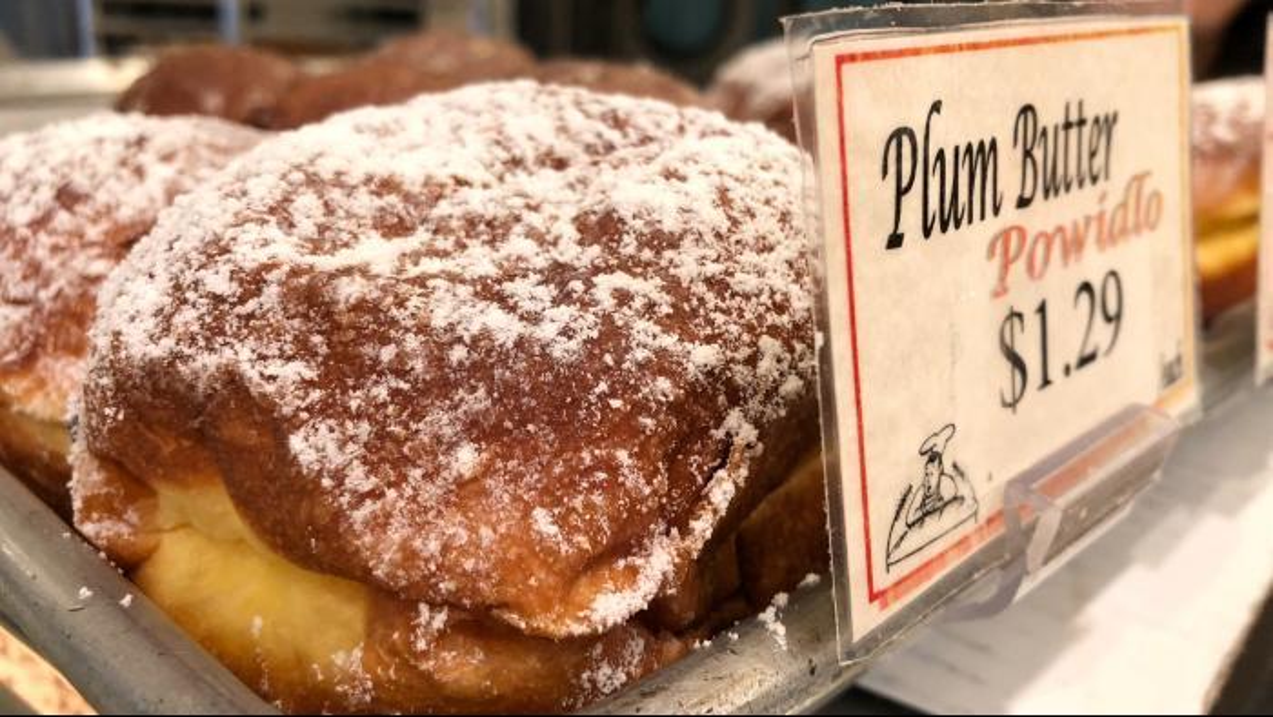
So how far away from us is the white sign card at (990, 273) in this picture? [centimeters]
21.4 centimetres.
